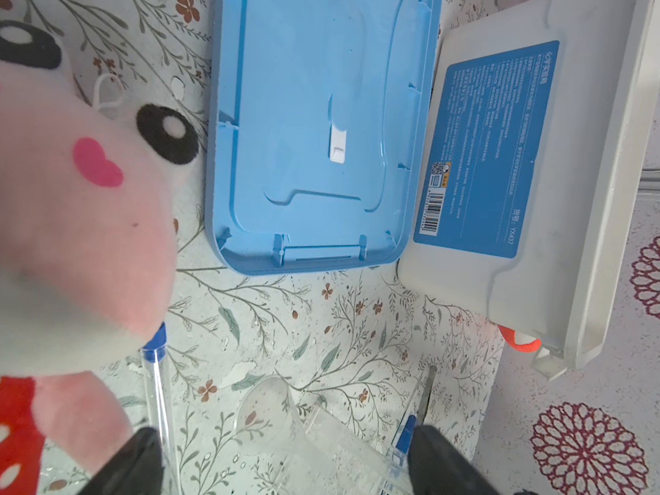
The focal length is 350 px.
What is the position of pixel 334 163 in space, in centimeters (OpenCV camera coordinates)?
(0.1, -6.6, 29.9)

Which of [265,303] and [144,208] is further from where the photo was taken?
[265,303]

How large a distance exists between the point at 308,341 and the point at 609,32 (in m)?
0.336

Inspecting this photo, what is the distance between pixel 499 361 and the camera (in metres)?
0.874

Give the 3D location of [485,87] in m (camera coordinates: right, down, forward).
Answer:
(0.150, -0.148, 0.364)

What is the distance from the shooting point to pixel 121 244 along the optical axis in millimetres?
108

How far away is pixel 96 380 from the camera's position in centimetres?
13.1

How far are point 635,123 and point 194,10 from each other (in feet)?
1.689

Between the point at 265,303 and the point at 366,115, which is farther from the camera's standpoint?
the point at 366,115

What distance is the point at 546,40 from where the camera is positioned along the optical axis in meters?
0.333

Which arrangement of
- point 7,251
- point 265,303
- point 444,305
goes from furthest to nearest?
point 444,305
point 265,303
point 7,251

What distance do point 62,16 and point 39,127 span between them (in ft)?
0.320

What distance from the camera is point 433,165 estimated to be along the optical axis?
1.283 feet

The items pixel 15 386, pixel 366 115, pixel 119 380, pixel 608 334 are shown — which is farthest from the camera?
pixel 608 334

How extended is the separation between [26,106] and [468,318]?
63.4cm

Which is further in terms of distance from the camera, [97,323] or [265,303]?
[265,303]

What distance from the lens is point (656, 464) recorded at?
69.8 centimetres

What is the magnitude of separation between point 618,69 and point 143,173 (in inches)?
13.71

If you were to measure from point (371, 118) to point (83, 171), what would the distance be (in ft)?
0.884

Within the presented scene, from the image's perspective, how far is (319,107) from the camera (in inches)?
10.84

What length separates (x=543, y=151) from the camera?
0.324 meters

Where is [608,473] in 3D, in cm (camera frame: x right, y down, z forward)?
(51.5, 39.4, 72.4)

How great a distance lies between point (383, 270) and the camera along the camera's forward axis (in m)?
0.397
